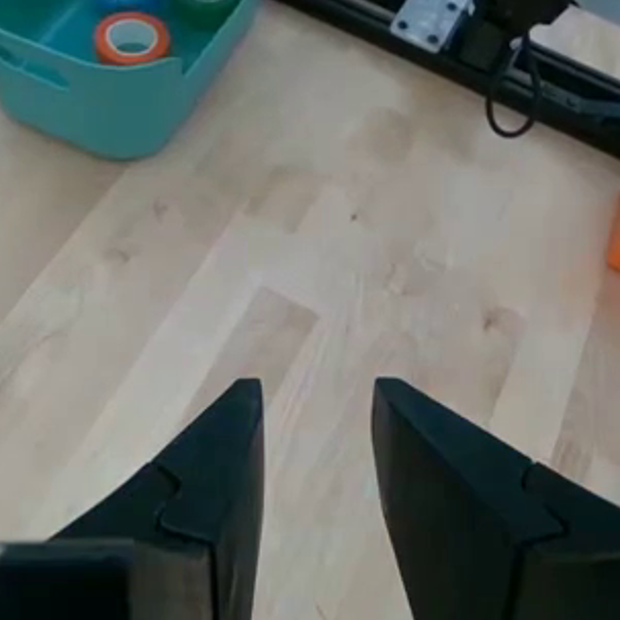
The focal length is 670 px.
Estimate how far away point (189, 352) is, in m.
0.462
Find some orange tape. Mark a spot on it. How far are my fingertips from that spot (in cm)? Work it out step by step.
Where the fingertips would meet: pixel (314, 401), depth ≈ 11.0 cm
Orange tape: pixel (136, 25), depth ≈ 56.4 cm
Ahead = object depth - fingertip depth = 56.4 - 11.0 = 45.4 cm
Right of the fingertips ≈ -11.0 cm
Down from the fingertips ≈ -24.1 cm
Straight-line distance = √(ahead² + right² + down²) = √(45.4² + (-11.0)² + (-24.1)²) = 52.6 cm
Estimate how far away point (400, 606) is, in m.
0.399
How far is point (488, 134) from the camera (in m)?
0.597
